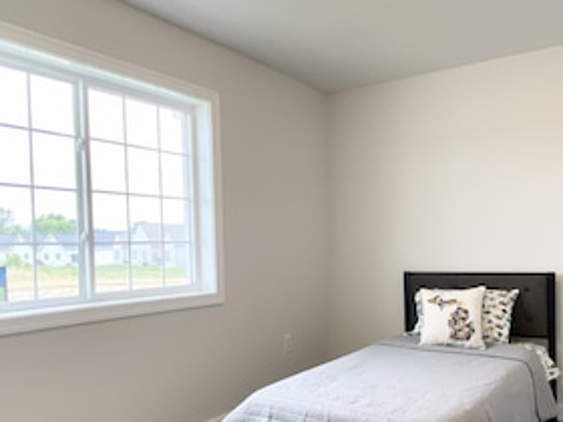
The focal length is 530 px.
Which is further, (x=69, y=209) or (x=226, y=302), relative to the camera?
(x=226, y=302)

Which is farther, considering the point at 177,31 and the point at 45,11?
the point at 177,31

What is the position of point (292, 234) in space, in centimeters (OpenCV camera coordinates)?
(10, 18, 381)

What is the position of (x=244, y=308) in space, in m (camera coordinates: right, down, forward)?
(-0.22, 0.64, 3.40)

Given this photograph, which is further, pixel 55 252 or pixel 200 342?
pixel 200 342

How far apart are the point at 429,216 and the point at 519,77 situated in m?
1.06

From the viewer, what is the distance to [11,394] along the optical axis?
2.28 metres

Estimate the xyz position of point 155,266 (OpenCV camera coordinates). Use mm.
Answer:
(-678, 324, 3041)

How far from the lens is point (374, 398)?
2073 mm

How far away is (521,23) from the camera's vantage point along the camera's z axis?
9.46ft

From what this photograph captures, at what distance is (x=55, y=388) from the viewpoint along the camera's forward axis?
2.43 metres

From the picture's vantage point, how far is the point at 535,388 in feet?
8.55

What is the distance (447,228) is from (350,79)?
4.17 feet

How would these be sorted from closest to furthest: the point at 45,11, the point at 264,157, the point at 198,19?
1. the point at 45,11
2. the point at 198,19
3. the point at 264,157

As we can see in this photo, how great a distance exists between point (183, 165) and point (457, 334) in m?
1.89

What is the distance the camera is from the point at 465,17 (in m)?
2.83

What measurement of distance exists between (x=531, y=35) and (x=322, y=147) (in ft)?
5.48

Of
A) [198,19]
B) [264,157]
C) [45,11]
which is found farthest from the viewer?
[264,157]

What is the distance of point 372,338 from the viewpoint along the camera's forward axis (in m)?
3.90

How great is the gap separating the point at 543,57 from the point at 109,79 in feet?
8.31

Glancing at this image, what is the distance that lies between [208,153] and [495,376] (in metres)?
2.01

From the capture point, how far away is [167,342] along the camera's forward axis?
2.92m

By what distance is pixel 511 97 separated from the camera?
337cm
